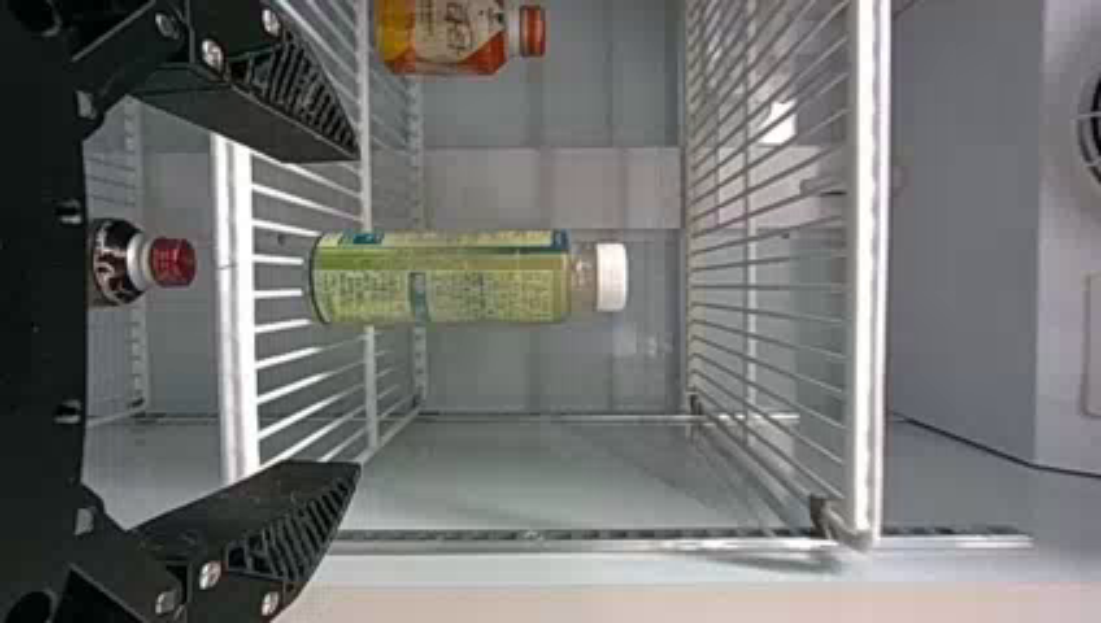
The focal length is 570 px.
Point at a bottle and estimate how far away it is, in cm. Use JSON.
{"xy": [442, 37], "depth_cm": 42.2}
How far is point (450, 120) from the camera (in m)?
0.583
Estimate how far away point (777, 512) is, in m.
0.325
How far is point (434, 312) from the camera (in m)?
0.318
